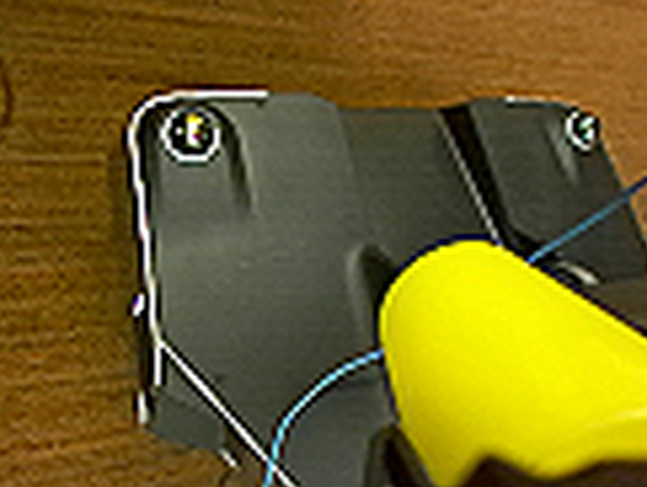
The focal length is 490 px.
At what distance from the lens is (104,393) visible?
2.113ft

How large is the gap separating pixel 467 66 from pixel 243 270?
28.68 inches

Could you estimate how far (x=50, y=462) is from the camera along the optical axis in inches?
25.45

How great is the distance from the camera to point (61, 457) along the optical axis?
65.0cm

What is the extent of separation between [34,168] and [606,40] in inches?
46.52

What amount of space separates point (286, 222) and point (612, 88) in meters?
0.951

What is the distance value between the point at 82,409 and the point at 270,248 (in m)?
0.382

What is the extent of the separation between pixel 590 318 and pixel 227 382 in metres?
0.337

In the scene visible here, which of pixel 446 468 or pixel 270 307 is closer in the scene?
pixel 446 468

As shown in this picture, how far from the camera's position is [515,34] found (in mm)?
1014

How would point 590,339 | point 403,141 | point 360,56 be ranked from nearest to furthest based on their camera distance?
point 590,339
point 403,141
point 360,56

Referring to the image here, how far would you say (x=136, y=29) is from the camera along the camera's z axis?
78.1 centimetres

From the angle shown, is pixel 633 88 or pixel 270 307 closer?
pixel 270 307

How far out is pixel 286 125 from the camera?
0.527 meters

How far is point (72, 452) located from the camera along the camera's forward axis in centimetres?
64.6

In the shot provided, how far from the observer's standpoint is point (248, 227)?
1.558ft

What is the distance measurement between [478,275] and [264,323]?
0.310 metres

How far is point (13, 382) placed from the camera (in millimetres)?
650

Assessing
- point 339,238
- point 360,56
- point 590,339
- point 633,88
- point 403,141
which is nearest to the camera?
point 590,339

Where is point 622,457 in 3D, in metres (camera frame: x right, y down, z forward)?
(0.059, 0.042, 0.095)

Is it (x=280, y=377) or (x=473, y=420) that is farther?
(x=280, y=377)

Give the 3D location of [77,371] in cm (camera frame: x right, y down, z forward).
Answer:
(-33.2, 17.3, 66.1)

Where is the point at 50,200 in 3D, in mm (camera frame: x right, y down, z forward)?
(-386, -61, 693)
